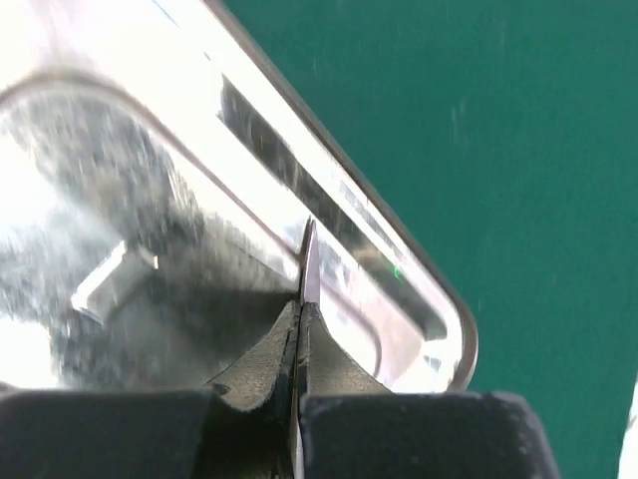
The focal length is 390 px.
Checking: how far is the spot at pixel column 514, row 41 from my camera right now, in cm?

Maybe 17.3 centimeters.

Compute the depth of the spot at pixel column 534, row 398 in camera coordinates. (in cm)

Its depth is about 23.2 centimeters.

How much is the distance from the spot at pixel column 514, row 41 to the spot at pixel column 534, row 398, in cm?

I get 19.8 centimeters.

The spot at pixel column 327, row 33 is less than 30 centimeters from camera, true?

Yes.

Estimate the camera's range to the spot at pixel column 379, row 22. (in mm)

Close to 145 millimeters.

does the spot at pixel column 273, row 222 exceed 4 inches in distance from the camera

Yes.

